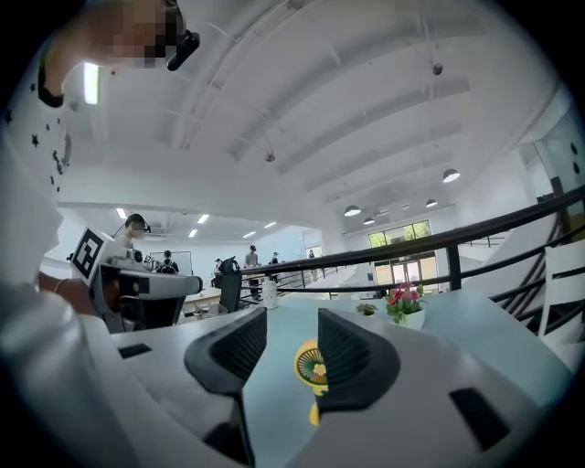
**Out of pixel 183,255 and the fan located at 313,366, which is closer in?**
In this photo, of pixel 183,255 and the fan located at 313,366, the one closer to the camera is the fan located at 313,366.

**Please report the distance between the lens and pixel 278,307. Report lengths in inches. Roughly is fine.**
In this image, the depth of pixel 278,307 is roughly 31 in.

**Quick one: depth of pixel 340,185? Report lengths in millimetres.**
Relative to the camera, pixel 340,185 sits at a depth of 4637 mm.

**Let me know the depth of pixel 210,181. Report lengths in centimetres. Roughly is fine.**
In this image, the depth of pixel 210,181 is roughly 250 cm.

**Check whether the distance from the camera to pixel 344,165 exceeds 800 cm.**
No

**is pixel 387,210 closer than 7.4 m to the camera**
Yes

